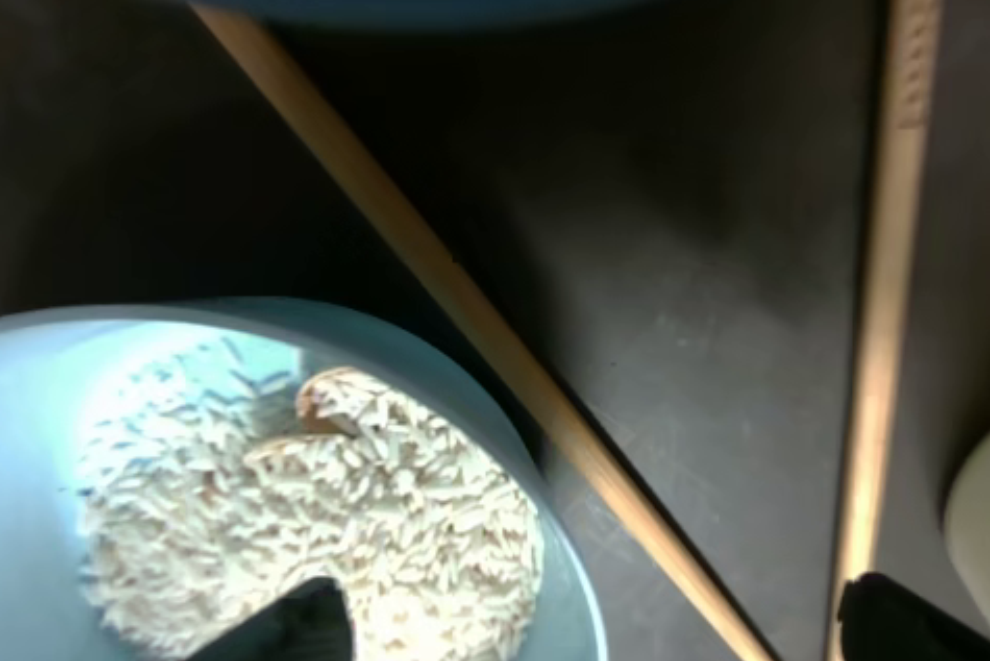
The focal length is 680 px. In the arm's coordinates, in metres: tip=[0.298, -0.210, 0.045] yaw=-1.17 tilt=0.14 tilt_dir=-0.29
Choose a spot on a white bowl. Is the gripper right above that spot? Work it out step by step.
White bowl: at (542, 559)
Where the gripper would land: (566, 453)
Error right in the image: about -0.006 m
Error up in the image: about -0.025 m
Image right, in the arm's axes = (cos(yaw), sin(yaw)) = (cos(-1.17), sin(-1.17)) = (0.390, -0.921)
Image up, in the arm's axes = (-sin(yaw), cos(yaw)) = (0.921, 0.390)
Move = error right * image right + error up * image up = -0.006 * (0.390, -0.921) + (-0.025) * (0.921, 0.390) = (-0.025, -0.004) m
Goal = tip + move = (0.298, -0.210) + (-0.025, -0.004) = (0.273, -0.214) m
Distance to move = sqrt((-0.025)^2 + (-0.004)^2) = 0.025 m
Lined up (within 0.02 m)? 0.025 >= 0.02, so no
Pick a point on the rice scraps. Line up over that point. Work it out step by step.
Rice scraps: at (315, 516)
Where the gripper would land: (566, 453)
Error right in the image: about -0.053 m
Error up in the image: about -0.013 m
Image right, in the arm's axes = (cos(yaw), sin(yaw)) = (cos(-1.17), sin(-1.17)) = (0.390, -0.921)
Image up, in the arm's axes = (-sin(yaw), cos(yaw)) = (0.921, 0.390)
Move = error right * image right + error up * image up = -0.053 * (0.390, -0.921) + (-0.013) * (0.921, 0.390) = (-0.033, 0.044) m
Goal = tip + move = (0.298, -0.210) + (-0.033, 0.044) = (0.265, -0.166) m
Distance to move = sqrt((-0.033)^2 + 0.044^2) = 0.055 m
Lined up before moving (within 0.02 m)? 0.055 >= 0.02, so no
